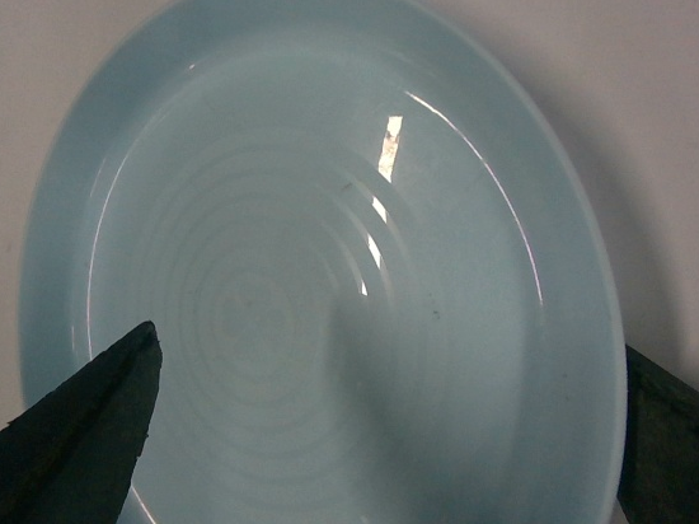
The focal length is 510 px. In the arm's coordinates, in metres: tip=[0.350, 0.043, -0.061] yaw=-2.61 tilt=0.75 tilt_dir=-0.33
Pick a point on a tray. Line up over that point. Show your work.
Tray: at (329, 282)
Spot straight below the gripper: (398, 335)
Gap right in the image ≈ -0.018 m
Gap up in the image ≈ 0.011 m
Image right, in the arm's axes = (cos(yaw), sin(yaw)) = (cos(-2.61), sin(-2.61)) = (-0.862, -0.507)
Image up, in the arm's axes = (-sin(yaw), cos(yaw)) = (0.507, -0.862)
Move = gap right × image right + gap up × image up = -0.018 × (-0.862, -0.507) + 0.011 × (0.507, -0.862) = (0.021, 0.000) m
Target = tip + move = (0.350, 0.043) + (0.021, 0.000) = (0.371, 0.043) m
Length of the move = √(0.021² + 0.000²) = 0.021 m
Lined up before the move (within 0.02 m)? 0.021 ≥ 0.02, so no
